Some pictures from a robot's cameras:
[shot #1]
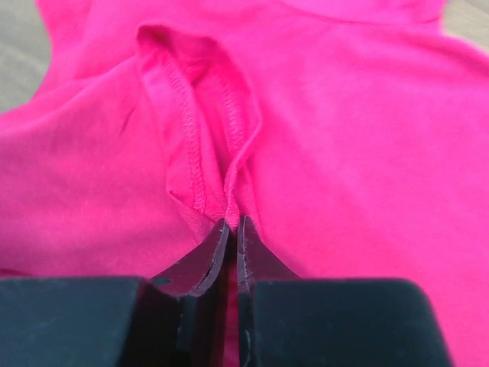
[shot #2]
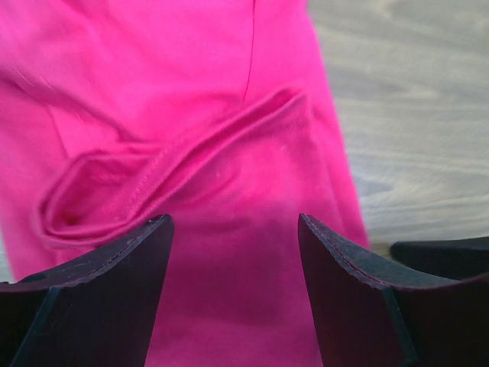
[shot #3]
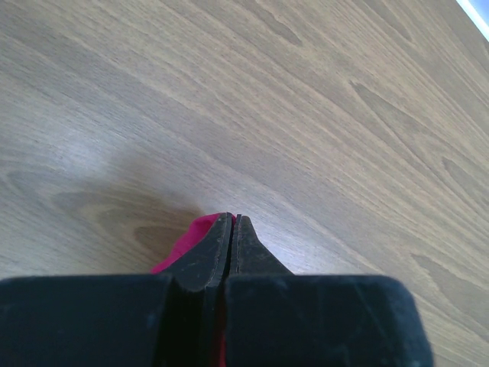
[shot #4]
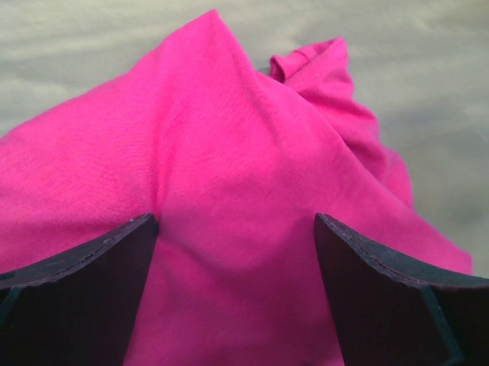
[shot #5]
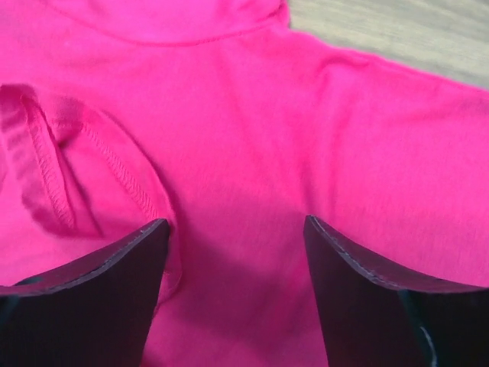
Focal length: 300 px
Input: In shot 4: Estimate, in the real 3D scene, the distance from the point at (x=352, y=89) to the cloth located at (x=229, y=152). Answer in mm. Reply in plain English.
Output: approx 90 mm
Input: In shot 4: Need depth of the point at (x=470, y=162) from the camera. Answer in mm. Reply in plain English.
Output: 217 mm, roughly.
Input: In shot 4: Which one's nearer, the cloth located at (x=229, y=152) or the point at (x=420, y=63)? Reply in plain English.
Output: That would be the cloth located at (x=229, y=152).
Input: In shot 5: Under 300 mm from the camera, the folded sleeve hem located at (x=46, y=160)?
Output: yes
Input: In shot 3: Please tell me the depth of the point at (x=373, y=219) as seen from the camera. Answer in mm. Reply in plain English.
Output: I'd estimate 241 mm.
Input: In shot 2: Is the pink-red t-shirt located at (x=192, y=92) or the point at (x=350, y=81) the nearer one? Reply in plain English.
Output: The pink-red t-shirt located at (x=192, y=92) is in front.
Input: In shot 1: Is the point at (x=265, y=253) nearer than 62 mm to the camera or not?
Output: no
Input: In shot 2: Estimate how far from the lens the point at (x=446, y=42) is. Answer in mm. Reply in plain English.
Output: 257 mm from the camera.
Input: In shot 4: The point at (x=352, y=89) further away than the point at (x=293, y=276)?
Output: yes
